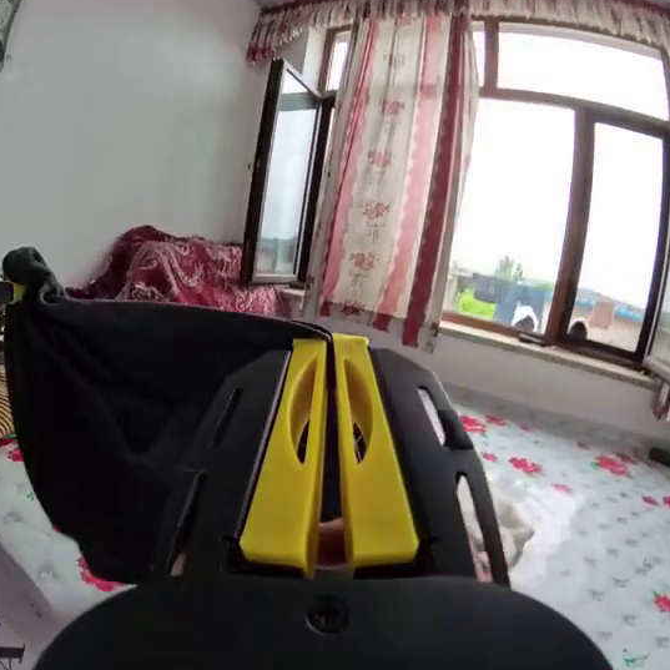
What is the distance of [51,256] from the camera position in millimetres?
1266

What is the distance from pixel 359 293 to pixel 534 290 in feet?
3.270

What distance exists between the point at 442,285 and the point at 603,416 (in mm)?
1088

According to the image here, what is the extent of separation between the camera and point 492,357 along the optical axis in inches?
66.65

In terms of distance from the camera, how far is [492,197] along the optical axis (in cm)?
179.2

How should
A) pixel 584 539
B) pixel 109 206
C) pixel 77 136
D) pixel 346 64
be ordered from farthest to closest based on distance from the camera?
pixel 346 64 → pixel 109 206 → pixel 77 136 → pixel 584 539

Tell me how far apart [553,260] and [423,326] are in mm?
847

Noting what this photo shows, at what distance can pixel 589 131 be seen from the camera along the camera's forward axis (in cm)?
147.4

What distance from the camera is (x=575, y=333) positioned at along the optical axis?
172.1 cm

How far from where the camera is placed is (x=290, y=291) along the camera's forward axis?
220.6 centimetres

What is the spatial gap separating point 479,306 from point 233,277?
4.629 feet

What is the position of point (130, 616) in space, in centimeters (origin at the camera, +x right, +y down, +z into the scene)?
(-3.2, 4.5, 3.9)

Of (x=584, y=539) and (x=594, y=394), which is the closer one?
(x=584, y=539)

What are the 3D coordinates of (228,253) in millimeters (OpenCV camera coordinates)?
(-593, -460, 1879)

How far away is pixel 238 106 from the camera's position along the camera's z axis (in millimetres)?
1959

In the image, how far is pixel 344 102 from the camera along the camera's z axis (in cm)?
177.9

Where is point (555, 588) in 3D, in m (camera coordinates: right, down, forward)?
(0.518, 0.570, 0.584)

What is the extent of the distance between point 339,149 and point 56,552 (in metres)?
2.095

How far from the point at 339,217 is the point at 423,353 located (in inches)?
34.59

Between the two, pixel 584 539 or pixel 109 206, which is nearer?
pixel 584 539

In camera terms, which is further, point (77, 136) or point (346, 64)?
point (346, 64)

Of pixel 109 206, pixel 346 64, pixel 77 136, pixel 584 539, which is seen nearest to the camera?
pixel 584 539

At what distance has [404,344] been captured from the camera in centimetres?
179.9
